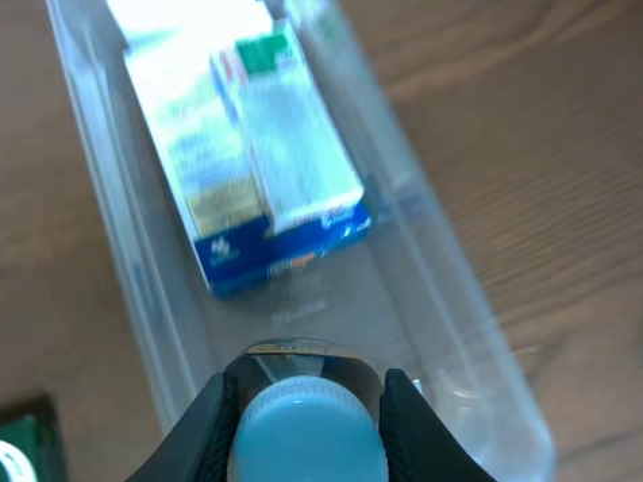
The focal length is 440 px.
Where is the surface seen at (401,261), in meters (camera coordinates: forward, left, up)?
(0.284, -0.051, -0.013)

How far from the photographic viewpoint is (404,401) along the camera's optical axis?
0.079 meters

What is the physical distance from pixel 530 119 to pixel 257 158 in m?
0.202

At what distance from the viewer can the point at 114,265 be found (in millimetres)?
272

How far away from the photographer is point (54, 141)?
0.293m

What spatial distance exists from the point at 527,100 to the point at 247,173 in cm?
21.0

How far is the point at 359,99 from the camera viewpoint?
0.314 meters

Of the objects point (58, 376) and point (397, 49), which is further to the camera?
point (397, 49)

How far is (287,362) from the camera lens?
0.280 feet

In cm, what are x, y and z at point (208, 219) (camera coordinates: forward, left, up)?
(24.8, 6.5, 1.2)

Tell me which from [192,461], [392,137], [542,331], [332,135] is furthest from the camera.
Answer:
[392,137]

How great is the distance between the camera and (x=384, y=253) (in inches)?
11.21

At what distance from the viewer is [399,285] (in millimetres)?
279

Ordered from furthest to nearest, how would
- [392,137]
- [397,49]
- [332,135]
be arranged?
[397,49], [392,137], [332,135]

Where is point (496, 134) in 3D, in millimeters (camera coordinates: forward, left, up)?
(312, -121, 74)

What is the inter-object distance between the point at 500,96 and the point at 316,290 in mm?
193

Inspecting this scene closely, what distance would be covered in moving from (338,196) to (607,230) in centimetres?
19.0

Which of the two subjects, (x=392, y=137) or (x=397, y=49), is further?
(x=397, y=49)

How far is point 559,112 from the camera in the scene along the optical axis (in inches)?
12.58

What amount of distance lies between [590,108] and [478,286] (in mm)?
159

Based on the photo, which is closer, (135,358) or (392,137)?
(135,358)

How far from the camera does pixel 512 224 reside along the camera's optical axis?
295 millimetres

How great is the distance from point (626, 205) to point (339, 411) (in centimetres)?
30.7
